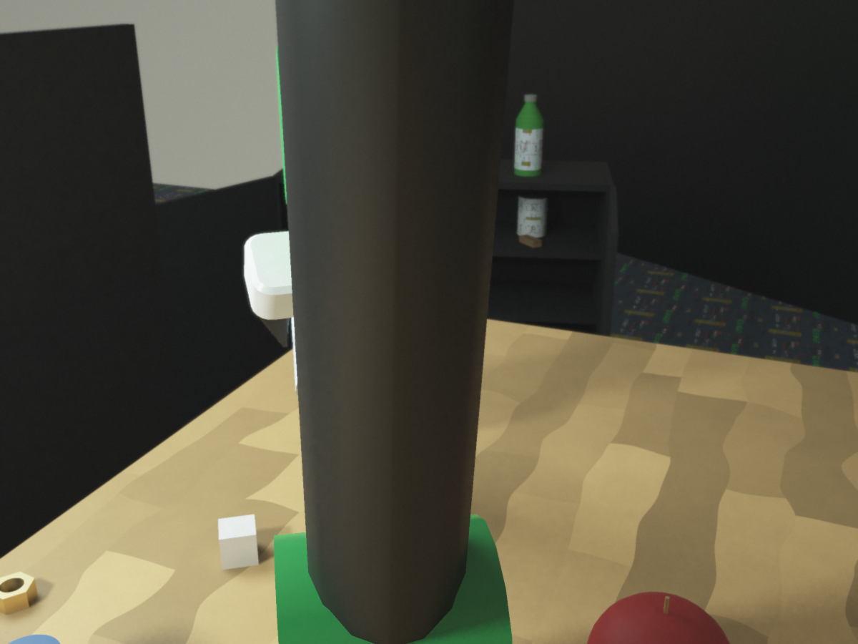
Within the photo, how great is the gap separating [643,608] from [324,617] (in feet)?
0.677

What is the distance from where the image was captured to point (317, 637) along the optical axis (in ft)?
1.232

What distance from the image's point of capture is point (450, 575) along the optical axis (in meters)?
0.373

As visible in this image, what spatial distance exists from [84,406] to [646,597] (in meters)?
0.910

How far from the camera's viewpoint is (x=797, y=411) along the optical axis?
886mm

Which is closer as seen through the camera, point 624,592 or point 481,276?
point 481,276

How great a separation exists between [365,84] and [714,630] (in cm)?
38.2

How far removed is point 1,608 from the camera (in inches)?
23.85

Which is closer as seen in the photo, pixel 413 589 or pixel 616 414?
pixel 413 589

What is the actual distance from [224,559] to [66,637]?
115mm

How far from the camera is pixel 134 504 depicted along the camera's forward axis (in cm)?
73.2

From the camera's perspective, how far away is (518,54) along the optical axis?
15.599 feet

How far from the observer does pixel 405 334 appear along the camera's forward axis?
11.47 inches

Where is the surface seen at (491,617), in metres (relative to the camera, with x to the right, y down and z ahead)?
(0.027, 0.129, 0.388)

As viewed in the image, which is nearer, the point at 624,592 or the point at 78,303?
the point at 624,592

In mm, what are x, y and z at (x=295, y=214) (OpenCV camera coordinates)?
(-43, -35, 287)

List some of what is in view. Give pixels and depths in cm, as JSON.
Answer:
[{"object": "cube", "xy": [238, 542], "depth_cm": 64.6}]

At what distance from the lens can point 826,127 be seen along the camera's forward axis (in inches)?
138.12
